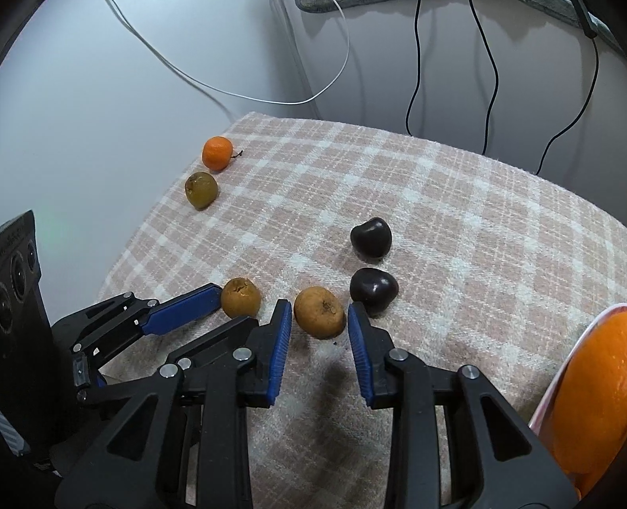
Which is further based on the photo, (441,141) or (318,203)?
(441,141)

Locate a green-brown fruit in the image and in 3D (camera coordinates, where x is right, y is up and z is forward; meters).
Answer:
(200,189), at (-0.106, 0.060, 0.206)

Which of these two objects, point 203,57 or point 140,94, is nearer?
point 140,94

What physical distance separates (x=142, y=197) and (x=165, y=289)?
0.143 metres

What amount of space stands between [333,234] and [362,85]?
0.334 meters

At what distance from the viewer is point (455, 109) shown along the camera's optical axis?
28.4 centimetres

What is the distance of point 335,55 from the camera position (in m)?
0.307

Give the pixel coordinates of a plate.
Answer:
(572, 353)

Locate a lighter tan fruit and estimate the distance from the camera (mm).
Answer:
(319, 312), 121 mm

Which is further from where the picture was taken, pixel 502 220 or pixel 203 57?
pixel 203 57

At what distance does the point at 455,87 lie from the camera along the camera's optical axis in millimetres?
252

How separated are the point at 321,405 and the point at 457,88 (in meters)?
0.411

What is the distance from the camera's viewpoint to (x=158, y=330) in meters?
0.125

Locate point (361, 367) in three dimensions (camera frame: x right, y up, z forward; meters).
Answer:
(0.017, -0.041, 0.079)

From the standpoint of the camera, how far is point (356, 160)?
195 millimetres

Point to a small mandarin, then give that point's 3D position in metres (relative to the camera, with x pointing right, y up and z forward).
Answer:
(217, 153), at (-0.101, 0.105, 0.227)

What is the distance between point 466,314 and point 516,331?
3.7cm

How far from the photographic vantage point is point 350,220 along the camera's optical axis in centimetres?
16.7

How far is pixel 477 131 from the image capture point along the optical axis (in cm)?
29.1

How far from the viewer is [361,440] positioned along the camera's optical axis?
99mm

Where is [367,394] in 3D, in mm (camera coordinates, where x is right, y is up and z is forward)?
(17, -46, 69)
